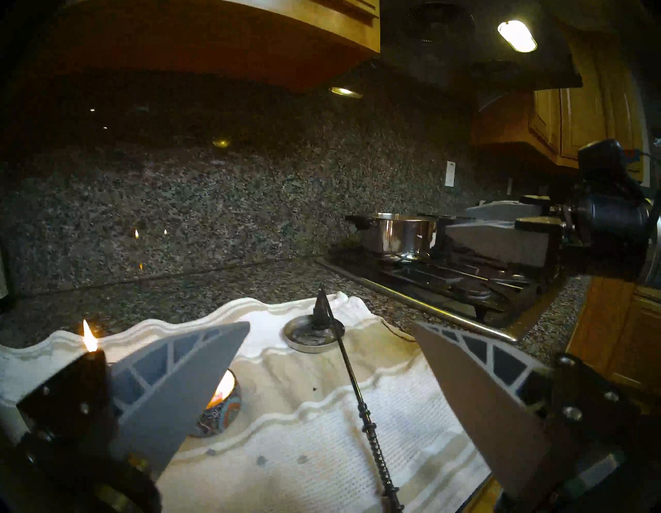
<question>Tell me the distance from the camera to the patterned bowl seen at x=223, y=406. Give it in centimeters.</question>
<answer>I'd say 17.9 cm.</answer>
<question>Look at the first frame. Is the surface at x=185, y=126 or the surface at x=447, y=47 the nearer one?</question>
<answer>The nearer one is the surface at x=185, y=126.</answer>
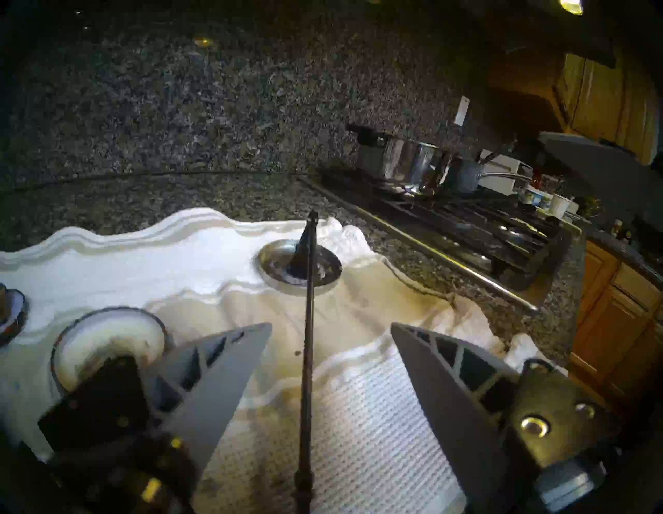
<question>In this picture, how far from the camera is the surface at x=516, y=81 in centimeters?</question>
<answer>84.8 cm or so.</answer>
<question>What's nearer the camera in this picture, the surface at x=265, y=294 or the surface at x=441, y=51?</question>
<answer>The closer one is the surface at x=265, y=294.</answer>
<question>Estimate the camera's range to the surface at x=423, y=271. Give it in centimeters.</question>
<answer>Approximately 30.6 cm.</answer>
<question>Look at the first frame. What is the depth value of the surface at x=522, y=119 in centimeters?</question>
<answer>The camera is 91.8 cm from the surface at x=522, y=119.</answer>
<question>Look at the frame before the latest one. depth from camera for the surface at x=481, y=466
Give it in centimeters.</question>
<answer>14.9 cm or so.</answer>
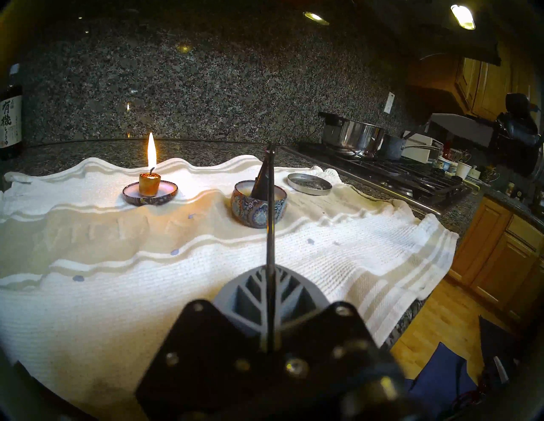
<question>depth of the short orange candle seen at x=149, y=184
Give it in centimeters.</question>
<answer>It's about 22.0 cm away.</answer>
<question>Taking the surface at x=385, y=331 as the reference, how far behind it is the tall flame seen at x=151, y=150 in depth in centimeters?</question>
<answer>10.4 cm, approximately.</answer>
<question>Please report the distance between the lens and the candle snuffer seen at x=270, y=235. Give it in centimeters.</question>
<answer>I'd estimate 13.4 cm.</answer>
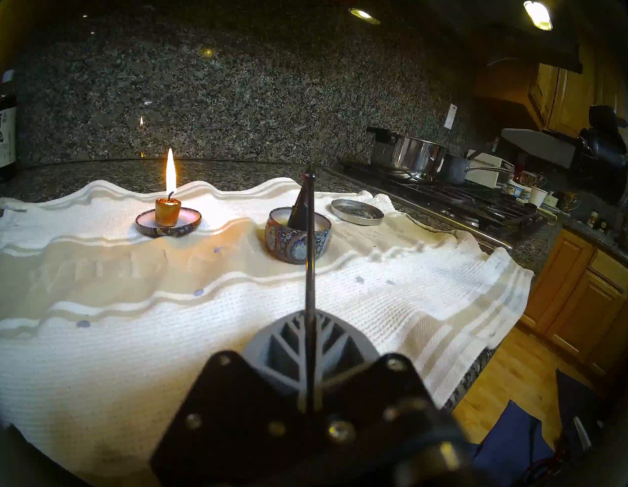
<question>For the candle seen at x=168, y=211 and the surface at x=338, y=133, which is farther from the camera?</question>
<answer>I'd go with the surface at x=338, y=133.</answer>
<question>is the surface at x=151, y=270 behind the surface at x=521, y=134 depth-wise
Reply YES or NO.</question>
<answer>NO</answer>
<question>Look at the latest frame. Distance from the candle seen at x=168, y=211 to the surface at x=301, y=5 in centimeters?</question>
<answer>Roughly 62.6 cm in a straight line.</answer>
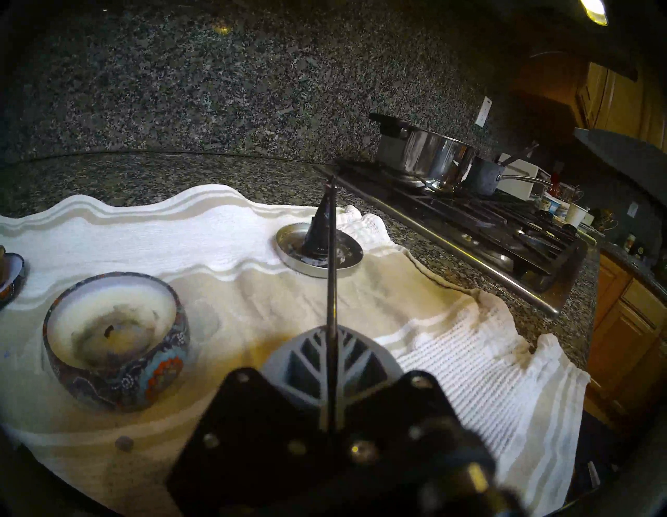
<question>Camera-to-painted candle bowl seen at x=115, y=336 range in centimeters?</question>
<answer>9.4 cm, roughly.</answer>
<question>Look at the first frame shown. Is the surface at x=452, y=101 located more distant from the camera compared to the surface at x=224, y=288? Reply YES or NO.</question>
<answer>YES</answer>
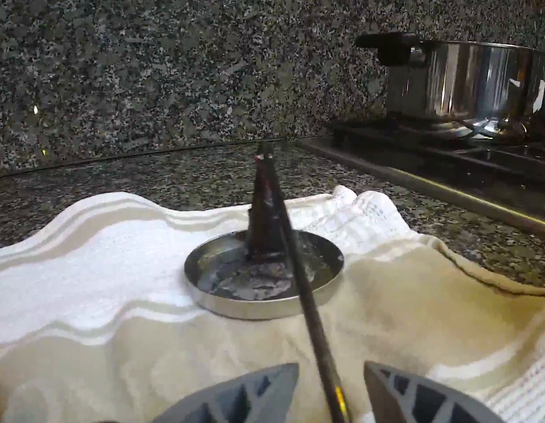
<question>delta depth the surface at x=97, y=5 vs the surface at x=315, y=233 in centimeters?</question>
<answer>Approximately 22.3 cm.</answer>
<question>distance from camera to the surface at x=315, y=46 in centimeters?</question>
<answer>It's about 58.9 cm away.</answer>
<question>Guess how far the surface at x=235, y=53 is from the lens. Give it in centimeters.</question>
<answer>Its depth is about 54.3 cm.</answer>
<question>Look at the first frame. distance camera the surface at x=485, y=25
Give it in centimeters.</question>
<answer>It's roughly 51.2 cm from the lens.</answer>
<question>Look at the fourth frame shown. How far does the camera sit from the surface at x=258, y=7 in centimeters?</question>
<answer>It's about 45.2 cm away.</answer>
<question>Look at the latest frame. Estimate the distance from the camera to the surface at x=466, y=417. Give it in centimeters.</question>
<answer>It's 7.7 cm away.</answer>
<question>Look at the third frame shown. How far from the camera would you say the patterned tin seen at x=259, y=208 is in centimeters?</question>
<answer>Approximately 20.2 cm.</answer>
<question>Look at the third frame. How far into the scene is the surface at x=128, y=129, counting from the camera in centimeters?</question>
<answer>That's 47.2 cm.</answer>
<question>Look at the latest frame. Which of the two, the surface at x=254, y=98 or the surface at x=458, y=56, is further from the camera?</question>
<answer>That's the surface at x=254, y=98.</answer>
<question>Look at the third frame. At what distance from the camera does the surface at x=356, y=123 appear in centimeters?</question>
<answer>Around 56.8 cm.</answer>
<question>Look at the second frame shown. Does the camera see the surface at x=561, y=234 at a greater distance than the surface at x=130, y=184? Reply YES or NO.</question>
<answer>YES</answer>
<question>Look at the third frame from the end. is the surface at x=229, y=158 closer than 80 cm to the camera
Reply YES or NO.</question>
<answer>YES</answer>
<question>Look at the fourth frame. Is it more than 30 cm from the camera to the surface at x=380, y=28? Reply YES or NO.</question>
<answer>YES</answer>
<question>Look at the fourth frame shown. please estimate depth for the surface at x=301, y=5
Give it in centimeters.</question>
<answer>Close to 49.9 cm.</answer>
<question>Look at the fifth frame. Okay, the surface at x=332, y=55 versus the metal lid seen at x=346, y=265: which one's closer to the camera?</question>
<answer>The metal lid seen at x=346, y=265 is in front.</answer>
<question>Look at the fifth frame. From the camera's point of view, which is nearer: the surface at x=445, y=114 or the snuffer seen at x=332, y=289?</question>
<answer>The closer one is the snuffer seen at x=332, y=289.</answer>
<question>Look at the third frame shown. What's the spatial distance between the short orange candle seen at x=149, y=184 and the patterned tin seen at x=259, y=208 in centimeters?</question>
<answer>It's about 12.9 cm.</answer>
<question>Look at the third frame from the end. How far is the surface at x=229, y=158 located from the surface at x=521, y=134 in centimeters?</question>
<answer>About 57.4 cm, straight-line.</answer>
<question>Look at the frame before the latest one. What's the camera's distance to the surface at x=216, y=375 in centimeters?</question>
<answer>The depth is 11.3 cm.</answer>
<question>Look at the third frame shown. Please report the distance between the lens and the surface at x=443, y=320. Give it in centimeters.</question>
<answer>It's 121.8 cm away.</answer>
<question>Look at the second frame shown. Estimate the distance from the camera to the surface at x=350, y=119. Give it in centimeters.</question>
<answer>Estimated at 64.3 cm.</answer>
